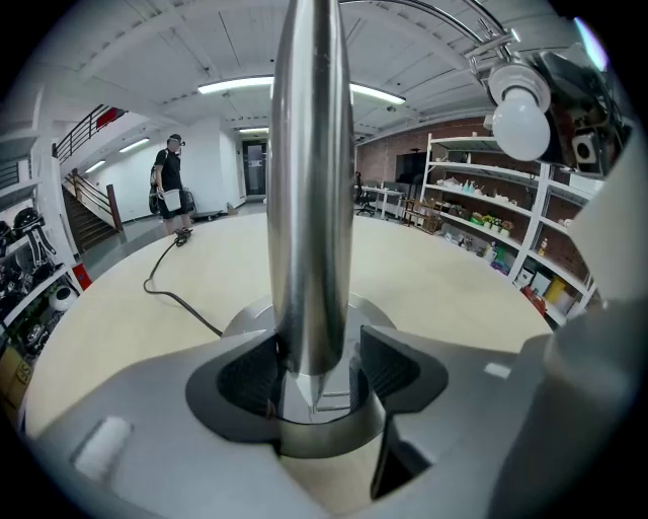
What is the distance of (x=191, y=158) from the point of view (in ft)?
9.634

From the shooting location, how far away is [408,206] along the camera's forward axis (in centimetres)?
318.7

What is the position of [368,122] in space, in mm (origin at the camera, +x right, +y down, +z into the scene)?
(1474, -4193, 3767)

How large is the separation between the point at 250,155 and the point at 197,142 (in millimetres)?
2182

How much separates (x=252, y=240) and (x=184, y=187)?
4.933m

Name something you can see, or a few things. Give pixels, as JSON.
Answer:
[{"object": "white bulb", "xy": [521, 118]}]

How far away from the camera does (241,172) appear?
490.4 cm

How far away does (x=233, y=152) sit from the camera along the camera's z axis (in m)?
4.073

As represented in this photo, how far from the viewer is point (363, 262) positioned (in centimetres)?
30.2

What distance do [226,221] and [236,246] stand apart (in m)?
0.285

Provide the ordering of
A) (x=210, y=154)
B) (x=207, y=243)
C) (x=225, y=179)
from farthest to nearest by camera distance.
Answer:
(x=225, y=179)
(x=210, y=154)
(x=207, y=243)

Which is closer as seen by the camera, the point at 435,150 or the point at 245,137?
the point at 435,150

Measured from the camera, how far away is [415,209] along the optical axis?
2.948 m

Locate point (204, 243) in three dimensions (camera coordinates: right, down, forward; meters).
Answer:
(-0.312, -0.032, 0.349)

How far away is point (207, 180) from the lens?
10.981 ft

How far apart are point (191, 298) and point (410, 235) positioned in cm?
57.4

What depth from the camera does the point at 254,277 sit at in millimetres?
244

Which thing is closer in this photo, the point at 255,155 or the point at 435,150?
the point at 435,150
